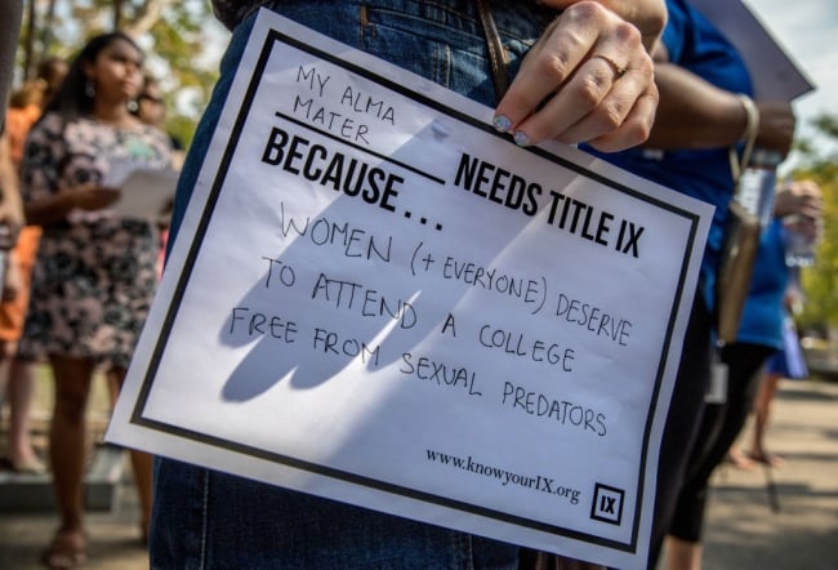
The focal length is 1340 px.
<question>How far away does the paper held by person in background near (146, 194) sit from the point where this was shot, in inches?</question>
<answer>The depth is 157.1 in.</answer>
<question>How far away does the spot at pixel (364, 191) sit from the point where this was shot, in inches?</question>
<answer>The depth is 63.2 in.</answer>
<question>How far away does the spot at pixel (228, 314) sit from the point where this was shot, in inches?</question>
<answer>The depth is 60.4 in.</answer>
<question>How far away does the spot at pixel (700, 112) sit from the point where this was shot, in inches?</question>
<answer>The depth is 91.6 in.</answer>
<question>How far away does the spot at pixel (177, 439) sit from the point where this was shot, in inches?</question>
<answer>The depth is 58.9 in.</answer>
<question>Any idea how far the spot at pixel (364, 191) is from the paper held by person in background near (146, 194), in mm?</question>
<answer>The distance is about 2504 mm.</answer>
